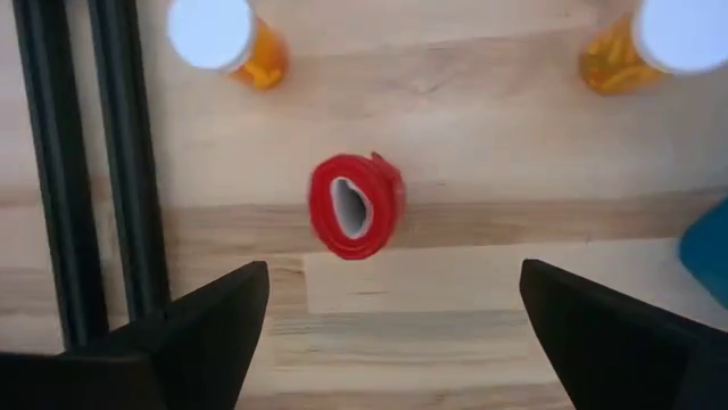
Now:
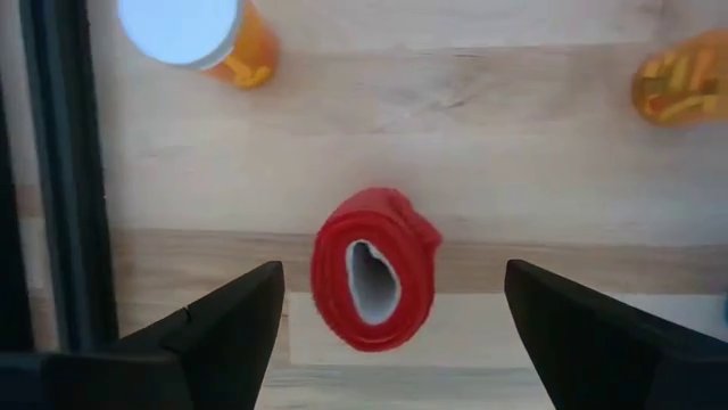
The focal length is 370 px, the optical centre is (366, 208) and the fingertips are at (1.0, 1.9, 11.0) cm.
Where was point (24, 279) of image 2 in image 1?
[98, 251]
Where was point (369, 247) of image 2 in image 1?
[347, 182]
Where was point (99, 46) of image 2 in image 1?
[150, 61]
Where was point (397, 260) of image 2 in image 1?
[367, 190]
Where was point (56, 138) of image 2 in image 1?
[121, 137]
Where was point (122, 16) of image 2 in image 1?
[171, 35]
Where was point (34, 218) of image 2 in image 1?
[105, 202]
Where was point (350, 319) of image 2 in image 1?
[337, 234]
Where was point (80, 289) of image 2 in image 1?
[141, 257]
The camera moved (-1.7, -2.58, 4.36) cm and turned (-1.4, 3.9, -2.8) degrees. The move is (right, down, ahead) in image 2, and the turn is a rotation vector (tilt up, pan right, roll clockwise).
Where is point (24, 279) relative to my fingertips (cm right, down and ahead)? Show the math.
Same point in image 1: (98, 251)
Lens distortion: small
Corrected for the turn = (98, 251) rotated by (1.4, -3.9, 2.8) degrees = (57, 230)
Shift in y = 230 - 279 = -49 px
Pixels from centre = 230 - 208 = 22 px
Depth = (focal length * move down - pixels from centre * move ahead) / shift = (370 * (-2.58) - 22 * 4.36) / (-49) = (-954.6 - 95.92) / (-49) = -1050.52 / (-49) = 21.4 cm
Right of the camera: about -20.1 cm
Down from the camera: about 4.1 cm
From the fingertips = (right, down, depth) - fingertips = (-20.1, 4.1, 21.4) - (1.0, 1.9, 11.0) = (-21.1, 2.2, 10.4) cm
Between the fingers? no
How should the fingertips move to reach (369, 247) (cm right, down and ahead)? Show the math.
Same point in image 1: (347, 182)
Lens distortion: small
Corrected for the turn = (347, 182) rotated by (1.4, -3.9, 2.8) degrees = (323, 171)
Shift in y = 171 - 247 = -76 px
Pixels from centre = 171 - 208 = -37 px
Depth = (focal length * move down - pixels from centre * move ahead) / shift = (370 * (-2.58) - (-37) * 4.36) / (-76) = (-954.6 - (-161.32)) / (-76) = -793.28 / (-76) = 10.4 cm
Right of the camera = (x - centre x) * depth / focal length = (369 - 366) * 10.4 / 370 = 0.1 cm
Down from the camera = (y - centre y) * depth / focal length = (247 - 208) * 10.4 / 370 = 1.1 cm
From the fingertips = (right, down, depth) - fingertips = (0.1, 1.1, 10.4) - (1.0, 1.9, 11.0) = (-0.9, -0.8, -0.6) cm
Between the fingers? yes
